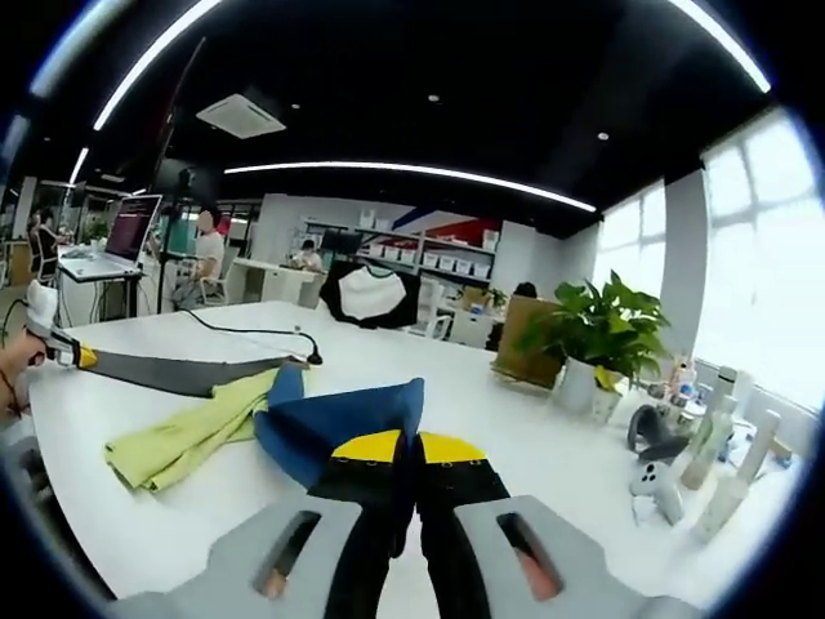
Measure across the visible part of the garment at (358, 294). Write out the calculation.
Actual size ~ 46.1 cm
Endpoints: (322, 287), (417, 307)
Apparent size = sqrt((417 - 322)**2 + (307 - 287)**2) = 97 px
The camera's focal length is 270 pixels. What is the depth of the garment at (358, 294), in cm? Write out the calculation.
Distance from the camera = focal length * actual size / apparent size = 270 * 46.1 / 97 = 128.3 cm
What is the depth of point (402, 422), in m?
0.126
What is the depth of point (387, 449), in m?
0.092
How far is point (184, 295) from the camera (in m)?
1.641
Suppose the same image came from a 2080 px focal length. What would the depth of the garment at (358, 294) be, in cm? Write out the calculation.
Distance from the camera = focal length * actual size / apparent size = 2080 * 46.1 / 97 = 988.5 cm
